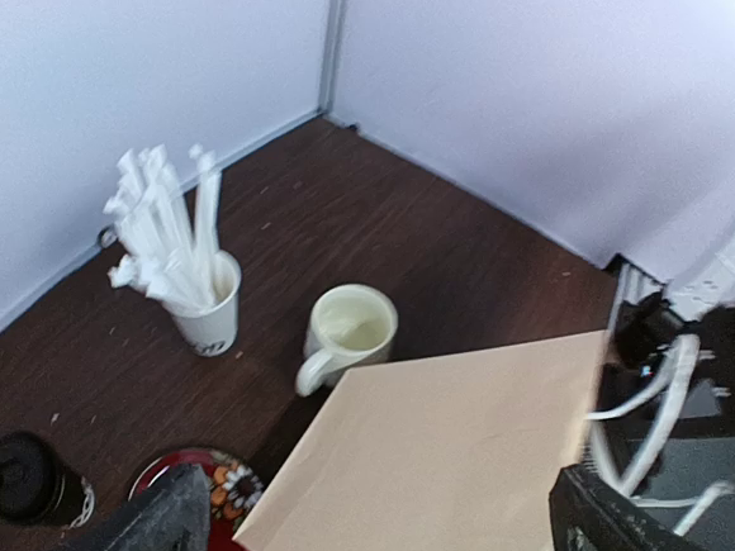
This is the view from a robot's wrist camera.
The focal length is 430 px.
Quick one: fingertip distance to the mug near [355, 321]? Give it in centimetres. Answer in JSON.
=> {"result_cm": 42.5}
